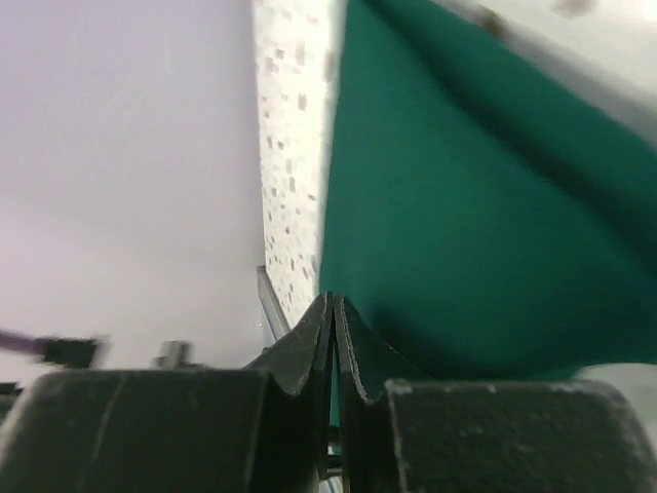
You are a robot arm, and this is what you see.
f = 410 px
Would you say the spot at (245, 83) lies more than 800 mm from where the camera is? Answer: No.
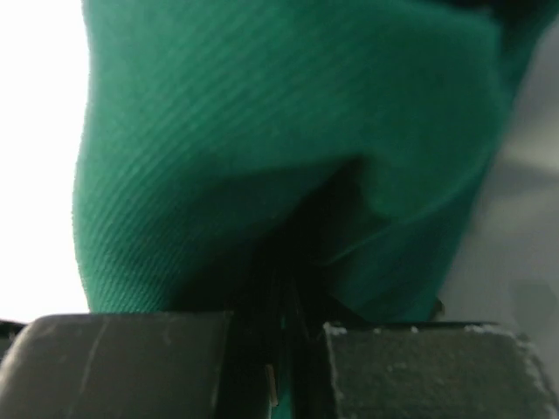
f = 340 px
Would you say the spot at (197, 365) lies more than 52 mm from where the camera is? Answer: No.
